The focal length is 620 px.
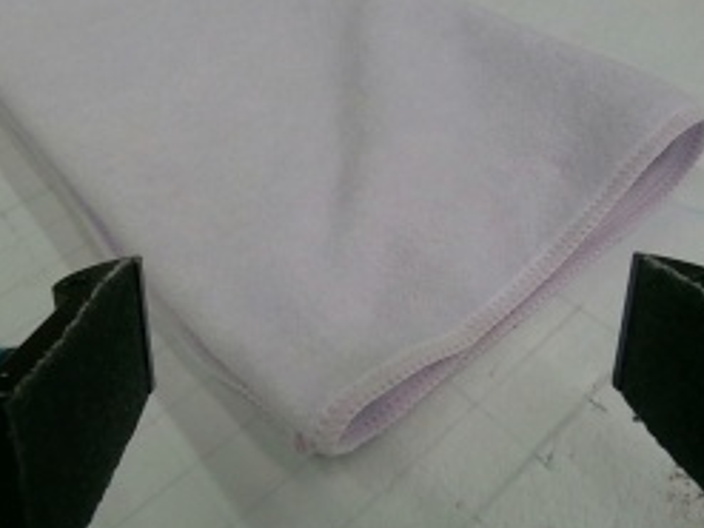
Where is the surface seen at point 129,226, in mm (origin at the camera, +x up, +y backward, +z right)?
(13, -205, -75)

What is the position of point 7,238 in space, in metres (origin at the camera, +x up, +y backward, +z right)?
(0.010, -0.221, -0.127)

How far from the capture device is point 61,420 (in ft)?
0.24

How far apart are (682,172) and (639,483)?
0.384ft

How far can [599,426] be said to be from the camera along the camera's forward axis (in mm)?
166

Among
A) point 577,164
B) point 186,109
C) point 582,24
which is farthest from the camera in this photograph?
point 582,24

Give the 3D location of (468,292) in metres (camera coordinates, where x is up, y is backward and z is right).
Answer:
(-0.008, -0.186, 0.034)

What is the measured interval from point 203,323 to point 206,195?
0.06m

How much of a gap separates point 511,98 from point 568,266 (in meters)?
0.07

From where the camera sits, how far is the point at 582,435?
164 mm

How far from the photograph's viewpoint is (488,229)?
200 millimetres

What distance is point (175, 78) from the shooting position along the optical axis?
0.27 m

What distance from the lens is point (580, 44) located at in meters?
0.29

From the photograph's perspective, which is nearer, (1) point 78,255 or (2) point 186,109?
(1) point 78,255

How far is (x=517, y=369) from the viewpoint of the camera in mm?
178

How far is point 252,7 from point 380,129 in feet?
0.38

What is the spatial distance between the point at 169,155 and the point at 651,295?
184 millimetres

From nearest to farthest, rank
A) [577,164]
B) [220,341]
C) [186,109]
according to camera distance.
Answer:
[220,341]
[577,164]
[186,109]

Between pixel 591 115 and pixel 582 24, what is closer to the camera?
pixel 591 115

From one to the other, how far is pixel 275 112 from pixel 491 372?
0.14 metres

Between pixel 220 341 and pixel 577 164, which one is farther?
pixel 577 164

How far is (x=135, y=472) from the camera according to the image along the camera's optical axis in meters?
0.16

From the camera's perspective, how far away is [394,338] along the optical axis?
0.17 metres
